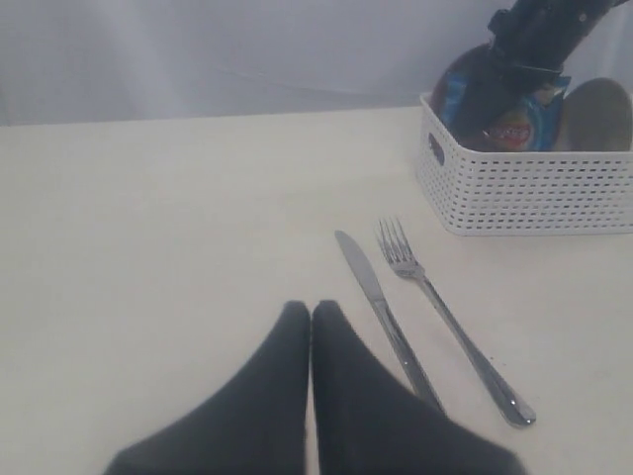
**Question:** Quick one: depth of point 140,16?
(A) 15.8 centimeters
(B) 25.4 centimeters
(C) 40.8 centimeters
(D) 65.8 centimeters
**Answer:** D

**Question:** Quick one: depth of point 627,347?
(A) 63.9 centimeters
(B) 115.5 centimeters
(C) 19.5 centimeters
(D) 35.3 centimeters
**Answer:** D

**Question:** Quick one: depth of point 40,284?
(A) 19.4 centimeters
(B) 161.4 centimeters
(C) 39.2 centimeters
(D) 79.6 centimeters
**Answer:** C

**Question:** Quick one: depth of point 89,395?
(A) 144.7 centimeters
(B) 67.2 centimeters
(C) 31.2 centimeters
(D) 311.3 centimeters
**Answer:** C

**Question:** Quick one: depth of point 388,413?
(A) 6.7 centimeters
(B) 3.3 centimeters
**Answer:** A

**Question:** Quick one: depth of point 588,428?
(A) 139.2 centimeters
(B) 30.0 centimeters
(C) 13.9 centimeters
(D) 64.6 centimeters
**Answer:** B

